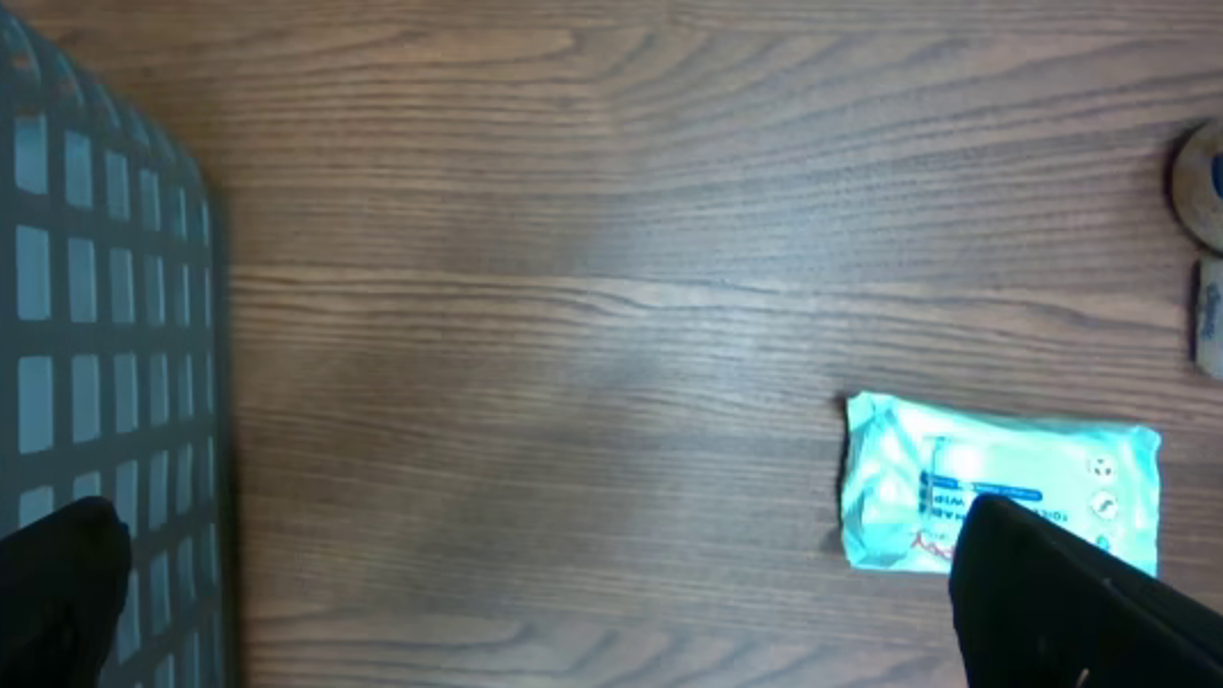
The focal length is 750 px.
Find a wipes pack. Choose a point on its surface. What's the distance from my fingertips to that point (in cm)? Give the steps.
Where the fingertips would meet: at (510, 540), depth ≈ 9.5 cm
Wipes pack: at (938, 456), depth ≈ 31.1 cm
Ahead = object depth − fingertip depth = 31.1 − 9.5 = 21.6 cm
Right of the fingertips ≈ 17.9 cm
Down from the fingertips ≈ 4.1 cm
Total distance = √(ahead² + right² + down²) = √(21.6² + 17.9² + 4.1²) = 28.4 cm
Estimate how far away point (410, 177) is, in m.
0.367
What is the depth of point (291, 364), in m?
0.365
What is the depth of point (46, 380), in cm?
20.6
